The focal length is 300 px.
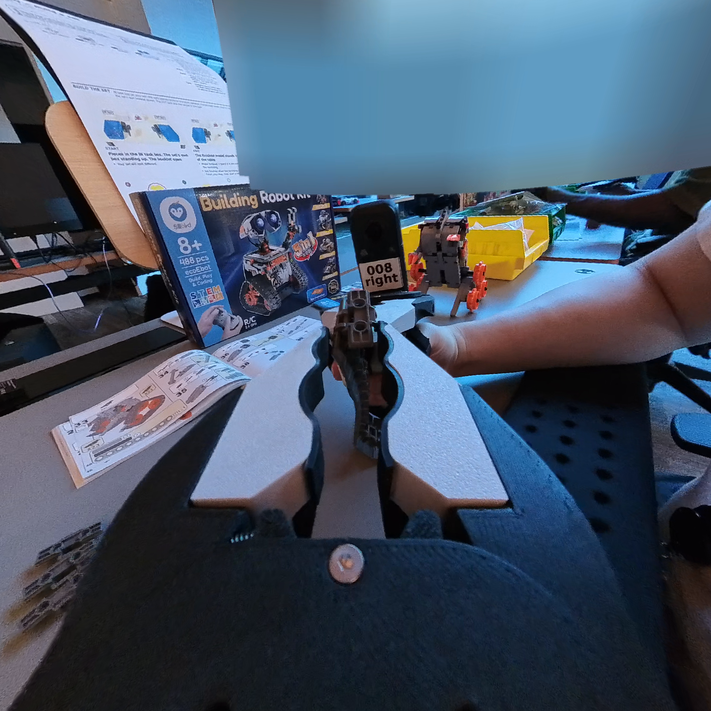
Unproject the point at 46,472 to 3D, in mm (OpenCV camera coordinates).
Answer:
(-289, 110, 279)

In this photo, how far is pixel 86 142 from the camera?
1.363ft

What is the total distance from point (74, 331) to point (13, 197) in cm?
195.2

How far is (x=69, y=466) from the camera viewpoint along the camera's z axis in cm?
28.3

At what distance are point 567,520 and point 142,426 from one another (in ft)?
1.25

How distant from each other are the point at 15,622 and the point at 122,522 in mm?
231

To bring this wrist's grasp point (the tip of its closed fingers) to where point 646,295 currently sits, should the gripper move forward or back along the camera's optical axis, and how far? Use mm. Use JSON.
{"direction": "forward", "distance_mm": 126}

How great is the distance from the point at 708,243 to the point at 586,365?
0.13 metres

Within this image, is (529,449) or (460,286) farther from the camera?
(460,286)

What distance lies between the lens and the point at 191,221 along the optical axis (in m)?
0.42

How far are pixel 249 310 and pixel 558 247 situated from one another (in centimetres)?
87.2

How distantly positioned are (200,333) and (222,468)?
18.03 inches

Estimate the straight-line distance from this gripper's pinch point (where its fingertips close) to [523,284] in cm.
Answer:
58.2

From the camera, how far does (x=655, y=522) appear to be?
17.7 cm

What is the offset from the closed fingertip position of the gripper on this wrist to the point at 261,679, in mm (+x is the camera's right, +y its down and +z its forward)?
(-12, 57, -114)

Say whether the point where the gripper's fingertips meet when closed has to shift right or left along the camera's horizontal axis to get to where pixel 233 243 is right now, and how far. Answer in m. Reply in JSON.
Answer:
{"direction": "left", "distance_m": 0.190}

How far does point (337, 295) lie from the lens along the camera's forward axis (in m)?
0.65

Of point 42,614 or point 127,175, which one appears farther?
point 127,175

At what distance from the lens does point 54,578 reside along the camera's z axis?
190mm

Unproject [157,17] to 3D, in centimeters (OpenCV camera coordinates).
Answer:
(-210.7, -360.3, 318.1)

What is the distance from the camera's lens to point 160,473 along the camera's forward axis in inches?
2.73

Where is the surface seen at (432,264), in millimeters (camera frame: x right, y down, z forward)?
(132, -155, 511)

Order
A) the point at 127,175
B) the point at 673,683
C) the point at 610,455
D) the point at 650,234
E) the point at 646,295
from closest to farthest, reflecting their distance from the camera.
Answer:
1. the point at 673,683
2. the point at 610,455
3. the point at 646,295
4. the point at 127,175
5. the point at 650,234

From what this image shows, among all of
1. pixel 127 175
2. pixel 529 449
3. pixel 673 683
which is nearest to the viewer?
pixel 529 449

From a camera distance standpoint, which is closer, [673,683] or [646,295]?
[673,683]

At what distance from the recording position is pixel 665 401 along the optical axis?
1.22 meters

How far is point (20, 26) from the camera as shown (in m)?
0.40
